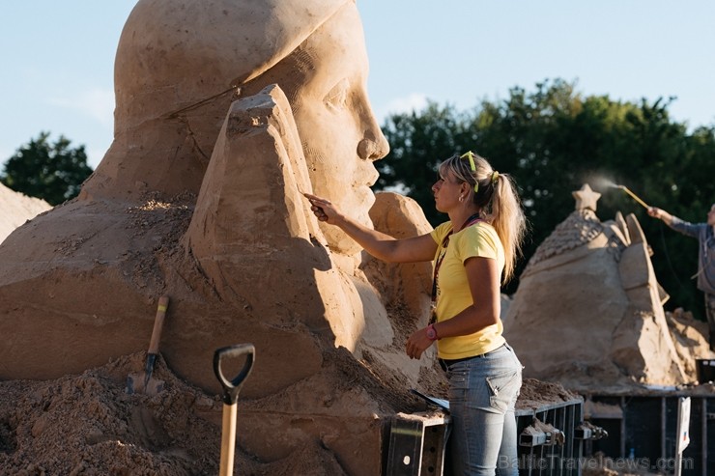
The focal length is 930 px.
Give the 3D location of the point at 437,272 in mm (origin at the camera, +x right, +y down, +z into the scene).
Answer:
(315, 138, 3697)

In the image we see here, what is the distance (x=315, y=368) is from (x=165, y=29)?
5.89 feet

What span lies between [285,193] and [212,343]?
696mm

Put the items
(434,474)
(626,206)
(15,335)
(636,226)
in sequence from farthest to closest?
1. (626,206)
2. (636,226)
3. (15,335)
4. (434,474)

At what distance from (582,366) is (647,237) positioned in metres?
11.5

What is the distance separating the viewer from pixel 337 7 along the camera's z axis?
4.59 meters

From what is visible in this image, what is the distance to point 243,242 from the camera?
382cm

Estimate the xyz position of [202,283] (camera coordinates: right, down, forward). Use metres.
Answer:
(-0.65, 0.19, 3.90)

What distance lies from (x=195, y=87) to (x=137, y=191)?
0.60 metres

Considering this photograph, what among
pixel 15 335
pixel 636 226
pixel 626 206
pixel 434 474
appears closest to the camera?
pixel 434 474

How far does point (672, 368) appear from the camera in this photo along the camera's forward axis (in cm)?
1169

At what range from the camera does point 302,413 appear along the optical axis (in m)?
3.68

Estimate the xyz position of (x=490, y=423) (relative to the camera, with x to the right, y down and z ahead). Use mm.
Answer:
(489, 682, 3436)

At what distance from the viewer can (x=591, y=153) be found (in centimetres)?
2564

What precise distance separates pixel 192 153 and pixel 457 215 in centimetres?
156

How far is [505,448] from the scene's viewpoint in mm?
3686

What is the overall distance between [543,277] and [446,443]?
874cm

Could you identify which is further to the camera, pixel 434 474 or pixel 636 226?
pixel 636 226

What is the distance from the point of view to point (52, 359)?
160 inches

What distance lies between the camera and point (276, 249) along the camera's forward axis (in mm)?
3822

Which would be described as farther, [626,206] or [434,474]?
[626,206]

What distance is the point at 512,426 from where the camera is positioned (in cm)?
371

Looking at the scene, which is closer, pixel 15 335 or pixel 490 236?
pixel 490 236
